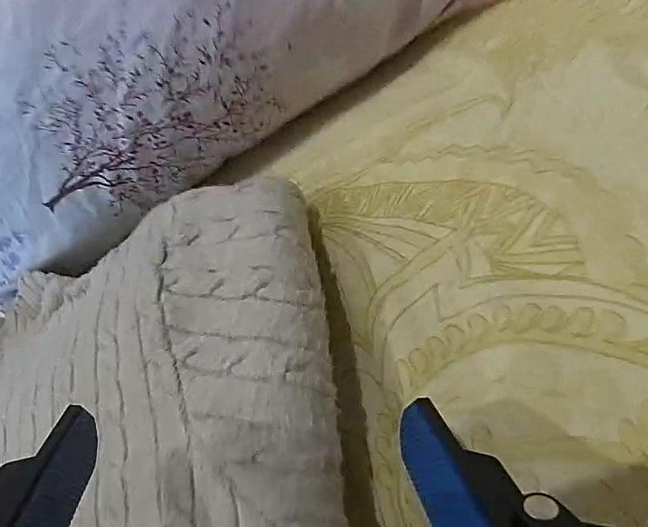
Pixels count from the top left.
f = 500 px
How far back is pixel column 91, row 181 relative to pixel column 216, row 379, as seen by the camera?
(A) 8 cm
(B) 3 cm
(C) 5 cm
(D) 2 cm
(A) 8 cm
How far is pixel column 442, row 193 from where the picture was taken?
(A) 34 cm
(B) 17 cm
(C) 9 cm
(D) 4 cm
(B) 17 cm
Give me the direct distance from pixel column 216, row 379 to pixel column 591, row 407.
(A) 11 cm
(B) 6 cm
(A) 11 cm
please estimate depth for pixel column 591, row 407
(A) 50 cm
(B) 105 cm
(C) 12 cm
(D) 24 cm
(C) 12 cm
